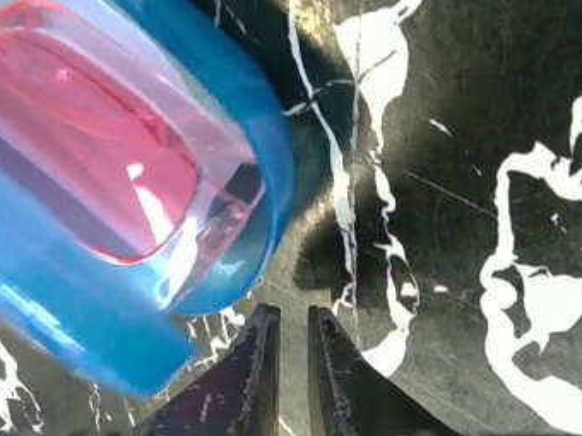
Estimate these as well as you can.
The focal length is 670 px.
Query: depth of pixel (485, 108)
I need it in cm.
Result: Looks like 12.7 centimetres.
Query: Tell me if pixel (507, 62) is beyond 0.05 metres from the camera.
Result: yes
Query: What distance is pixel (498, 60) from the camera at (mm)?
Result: It's about 122 millimetres away.
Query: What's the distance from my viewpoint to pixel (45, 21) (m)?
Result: The depth is 0.112 metres.
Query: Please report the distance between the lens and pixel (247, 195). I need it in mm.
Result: Looks like 122 millimetres.
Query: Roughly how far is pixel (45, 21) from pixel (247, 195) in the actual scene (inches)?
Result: Close to 1.8 inches.
